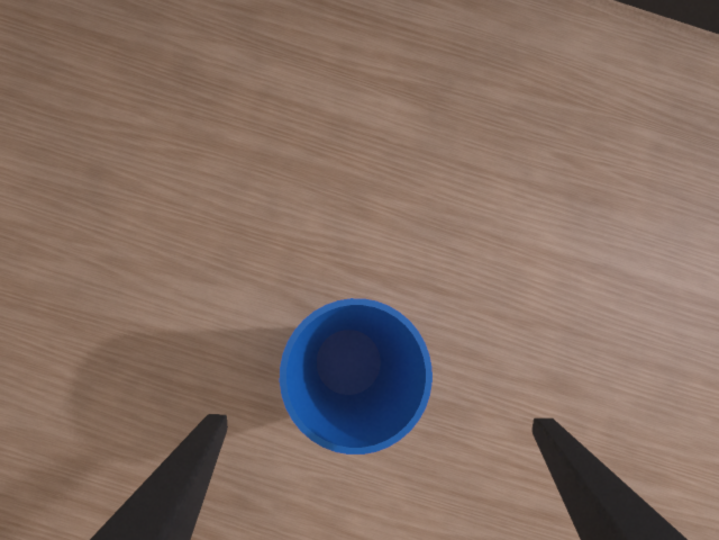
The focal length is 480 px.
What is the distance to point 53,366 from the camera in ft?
1.013

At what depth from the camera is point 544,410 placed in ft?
1.059

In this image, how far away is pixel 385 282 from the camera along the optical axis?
0.328 meters

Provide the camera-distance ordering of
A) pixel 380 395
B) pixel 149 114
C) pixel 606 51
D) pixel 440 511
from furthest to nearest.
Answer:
pixel 606 51
pixel 149 114
pixel 440 511
pixel 380 395

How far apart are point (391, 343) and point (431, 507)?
0.122 meters

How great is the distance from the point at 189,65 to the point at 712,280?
0.400 m

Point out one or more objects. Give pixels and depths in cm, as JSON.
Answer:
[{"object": "cup", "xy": [355, 376], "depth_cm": 31.5}]

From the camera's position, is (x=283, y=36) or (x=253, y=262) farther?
(x=283, y=36)

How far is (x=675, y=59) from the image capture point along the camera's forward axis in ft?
1.191

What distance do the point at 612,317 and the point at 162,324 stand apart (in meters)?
0.305

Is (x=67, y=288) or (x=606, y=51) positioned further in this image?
(x=606, y=51)

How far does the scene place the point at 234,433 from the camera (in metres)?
0.310

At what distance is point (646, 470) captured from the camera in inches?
12.65

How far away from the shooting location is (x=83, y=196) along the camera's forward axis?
324 mm

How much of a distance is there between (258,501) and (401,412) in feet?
0.448

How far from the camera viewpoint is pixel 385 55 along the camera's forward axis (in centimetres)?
35.0

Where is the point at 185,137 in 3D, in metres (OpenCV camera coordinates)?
(-0.120, -0.091, 0.333)

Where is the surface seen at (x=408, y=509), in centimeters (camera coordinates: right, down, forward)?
(3.1, 15.3, 31.0)
